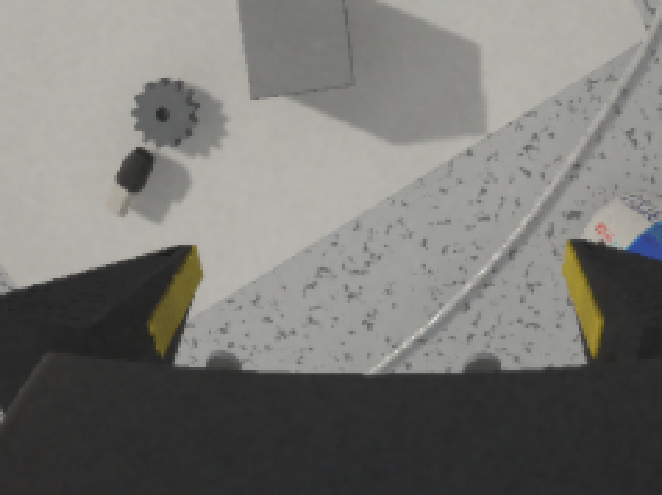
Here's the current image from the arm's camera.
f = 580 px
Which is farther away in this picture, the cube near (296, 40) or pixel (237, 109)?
It would be pixel (237, 109).
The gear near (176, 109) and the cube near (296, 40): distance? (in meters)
Around 0.072 meters, point to point.
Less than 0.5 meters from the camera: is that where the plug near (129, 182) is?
yes
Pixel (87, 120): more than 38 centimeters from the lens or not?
no
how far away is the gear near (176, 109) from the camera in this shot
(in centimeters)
Looks like 24.7 centimeters.
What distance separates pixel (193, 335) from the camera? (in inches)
About 11.9 inches.
